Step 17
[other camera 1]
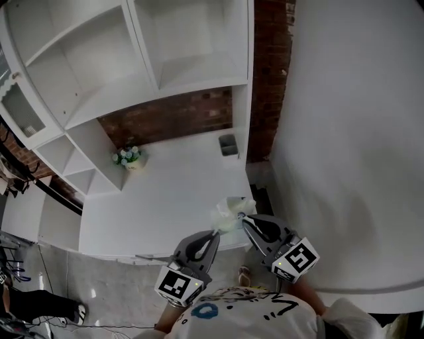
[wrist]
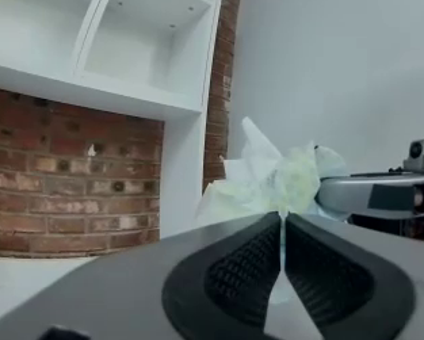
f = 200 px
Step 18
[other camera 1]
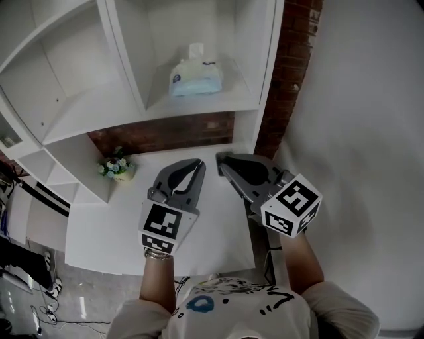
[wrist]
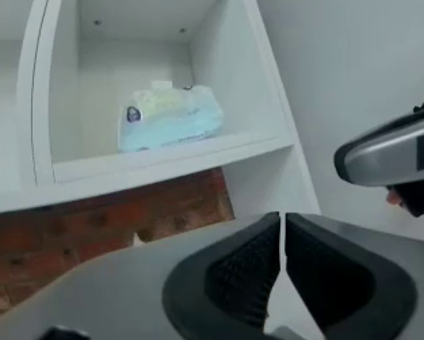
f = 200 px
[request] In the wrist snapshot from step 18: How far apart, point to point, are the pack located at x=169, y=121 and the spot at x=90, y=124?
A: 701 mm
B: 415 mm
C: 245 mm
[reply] C: 245 mm
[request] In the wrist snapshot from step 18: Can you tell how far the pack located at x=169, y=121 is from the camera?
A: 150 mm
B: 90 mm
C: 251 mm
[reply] C: 251 mm
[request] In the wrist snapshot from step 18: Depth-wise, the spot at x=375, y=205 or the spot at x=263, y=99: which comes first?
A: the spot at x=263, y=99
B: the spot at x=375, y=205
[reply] A: the spot at x=263, y=99
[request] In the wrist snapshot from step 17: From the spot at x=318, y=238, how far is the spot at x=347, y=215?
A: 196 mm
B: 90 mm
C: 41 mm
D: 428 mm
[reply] B: 90 mm
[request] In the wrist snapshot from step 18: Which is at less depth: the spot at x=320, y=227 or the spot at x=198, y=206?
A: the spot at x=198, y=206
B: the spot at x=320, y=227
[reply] B: the spot at x=320, y=227
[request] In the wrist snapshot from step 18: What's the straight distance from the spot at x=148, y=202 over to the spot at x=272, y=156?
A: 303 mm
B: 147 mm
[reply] A: 303 mm
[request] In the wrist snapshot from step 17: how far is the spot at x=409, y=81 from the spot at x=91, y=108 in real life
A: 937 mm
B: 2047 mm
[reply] A: 937 mm
